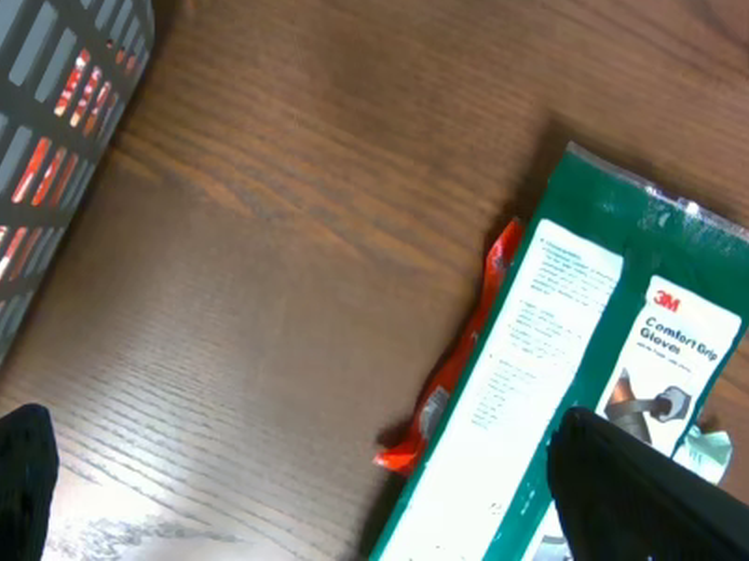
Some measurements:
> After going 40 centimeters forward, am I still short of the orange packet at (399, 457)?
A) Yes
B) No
B
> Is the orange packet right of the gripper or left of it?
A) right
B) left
A
